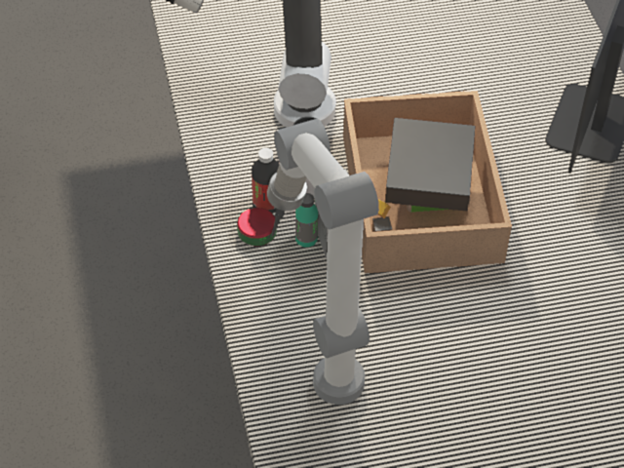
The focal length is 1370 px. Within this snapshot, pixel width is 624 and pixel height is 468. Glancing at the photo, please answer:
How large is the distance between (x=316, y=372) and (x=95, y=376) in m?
1.079

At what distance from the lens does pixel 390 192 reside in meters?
2.873

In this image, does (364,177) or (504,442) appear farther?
(504,442)

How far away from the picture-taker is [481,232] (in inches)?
110.72

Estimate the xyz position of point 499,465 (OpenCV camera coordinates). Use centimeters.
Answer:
(35.4, 43.7, 258.6)

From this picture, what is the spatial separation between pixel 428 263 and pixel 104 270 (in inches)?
48.92

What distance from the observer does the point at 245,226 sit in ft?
9.551

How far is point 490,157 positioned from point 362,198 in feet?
2.473

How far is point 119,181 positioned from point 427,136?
135.0 cm

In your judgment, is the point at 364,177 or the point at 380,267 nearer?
the point at 364,177

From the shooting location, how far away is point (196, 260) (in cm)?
383.3

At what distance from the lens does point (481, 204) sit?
9.847 ft

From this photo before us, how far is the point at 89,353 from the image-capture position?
3.628 m

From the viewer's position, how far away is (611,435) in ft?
8.631

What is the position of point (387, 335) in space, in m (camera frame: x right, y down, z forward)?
(0.153, 0.206, 2.776)

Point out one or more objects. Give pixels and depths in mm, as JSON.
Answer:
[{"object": "bottle", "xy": [306, 222], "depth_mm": 2860}, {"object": "can", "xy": [255, 226], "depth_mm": 2912}]

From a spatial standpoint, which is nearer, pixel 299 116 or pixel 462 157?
pixel 462 157

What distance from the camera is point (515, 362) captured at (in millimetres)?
2737
